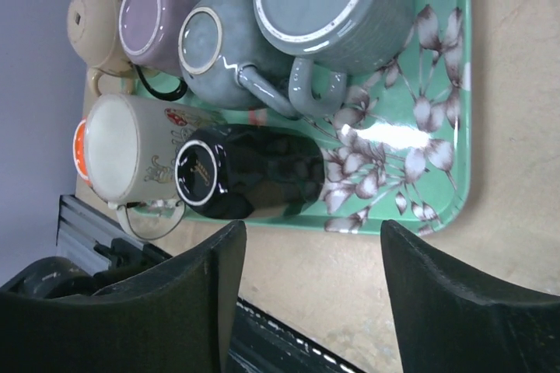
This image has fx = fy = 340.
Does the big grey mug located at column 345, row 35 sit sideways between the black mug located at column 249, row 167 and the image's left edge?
no
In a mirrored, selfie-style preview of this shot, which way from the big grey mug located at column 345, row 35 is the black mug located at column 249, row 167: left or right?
right
